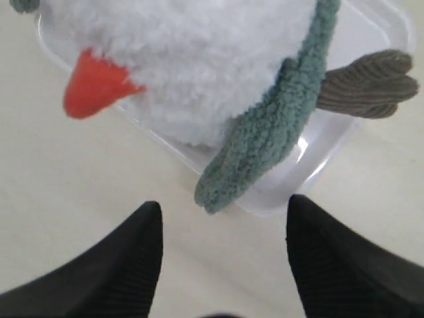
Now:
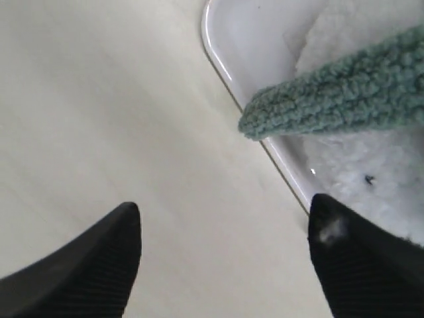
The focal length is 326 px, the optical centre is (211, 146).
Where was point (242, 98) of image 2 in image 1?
hidden
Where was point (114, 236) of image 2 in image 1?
on the gripper
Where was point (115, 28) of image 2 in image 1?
out of view
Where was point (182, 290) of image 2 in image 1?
hidden
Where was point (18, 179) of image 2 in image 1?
out of view
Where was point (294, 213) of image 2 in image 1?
[182, 168]
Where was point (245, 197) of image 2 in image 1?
[130, 165]
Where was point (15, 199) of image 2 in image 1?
out of view
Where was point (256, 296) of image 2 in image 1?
[178, 260]
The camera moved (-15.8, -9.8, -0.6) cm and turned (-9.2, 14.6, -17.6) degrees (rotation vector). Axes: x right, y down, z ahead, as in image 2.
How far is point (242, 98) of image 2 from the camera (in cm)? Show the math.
Same point in image 1: hidden, so can't triangulate
Estimated depth ≈ 23.6 cm
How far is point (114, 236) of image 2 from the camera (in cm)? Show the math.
Same point in image 1: it moves with the camera, so can't triangulate
Estimated depth ≈ 9.5 cm
